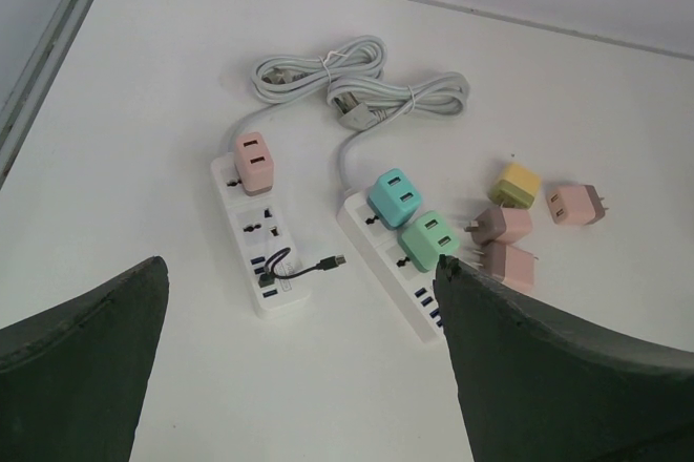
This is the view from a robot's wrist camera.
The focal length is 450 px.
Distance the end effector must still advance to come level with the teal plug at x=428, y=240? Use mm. Estimated 142 mm.
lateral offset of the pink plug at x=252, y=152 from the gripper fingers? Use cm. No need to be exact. 4 cm to the left or so.
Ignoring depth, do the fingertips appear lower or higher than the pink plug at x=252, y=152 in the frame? In the frame, the fingertips appear lower than the pink plug at x=252, y=152.
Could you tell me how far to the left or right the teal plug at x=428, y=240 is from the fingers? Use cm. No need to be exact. Roughly 11 cm to the right for the teal plug at x=428, y=240.
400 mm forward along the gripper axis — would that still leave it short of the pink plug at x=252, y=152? no
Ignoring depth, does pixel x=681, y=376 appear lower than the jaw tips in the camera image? Yes.
